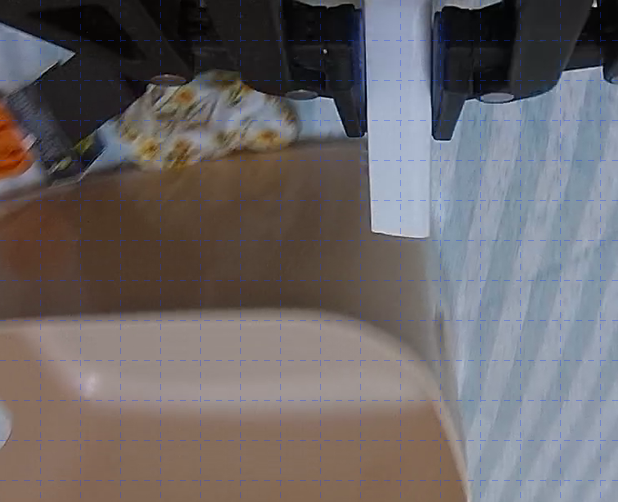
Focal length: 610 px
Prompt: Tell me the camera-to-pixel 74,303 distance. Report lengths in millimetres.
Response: Around 192 millimeters.

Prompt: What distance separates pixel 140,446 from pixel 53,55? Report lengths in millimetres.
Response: Around 258 millimeters.

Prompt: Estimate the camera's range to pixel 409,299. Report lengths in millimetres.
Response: Around 186 millimeters.

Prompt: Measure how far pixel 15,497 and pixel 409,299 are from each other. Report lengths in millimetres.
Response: Around 317 millimeters.

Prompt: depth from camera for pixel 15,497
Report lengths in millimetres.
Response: Around 349 millimeters.

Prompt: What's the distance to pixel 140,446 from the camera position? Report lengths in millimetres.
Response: Around 392 millimeters.

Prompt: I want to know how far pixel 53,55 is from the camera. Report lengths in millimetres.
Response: Around 262 millimeters.

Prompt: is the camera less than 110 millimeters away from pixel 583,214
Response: No.

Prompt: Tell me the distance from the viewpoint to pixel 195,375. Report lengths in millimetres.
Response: Around 385 millimeters.

